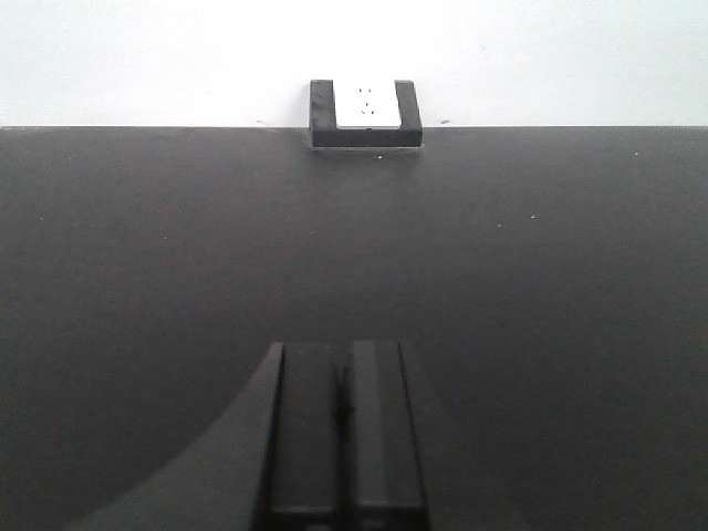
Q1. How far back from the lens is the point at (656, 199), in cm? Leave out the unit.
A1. 60.9

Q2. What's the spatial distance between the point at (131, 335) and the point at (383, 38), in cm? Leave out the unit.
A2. 54.7

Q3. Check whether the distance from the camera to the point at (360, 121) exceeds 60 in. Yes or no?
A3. No

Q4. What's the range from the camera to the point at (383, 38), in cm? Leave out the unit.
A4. 74.8

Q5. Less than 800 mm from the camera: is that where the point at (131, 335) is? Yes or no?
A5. Yes

